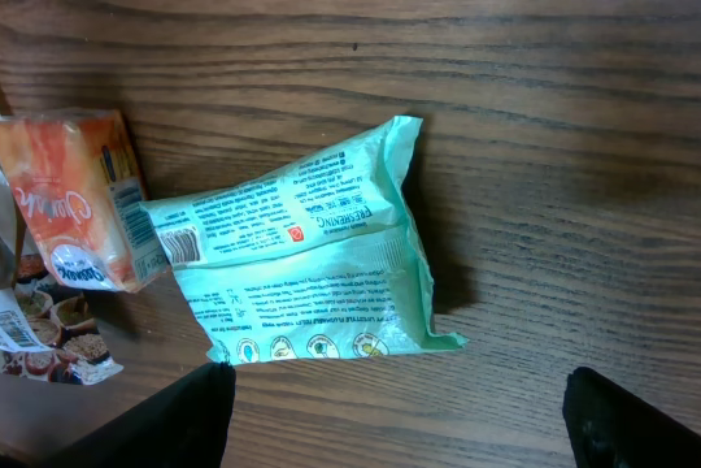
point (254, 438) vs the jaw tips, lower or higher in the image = lower
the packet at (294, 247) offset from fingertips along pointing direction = 57 mm
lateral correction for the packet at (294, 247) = left
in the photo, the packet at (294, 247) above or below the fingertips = above
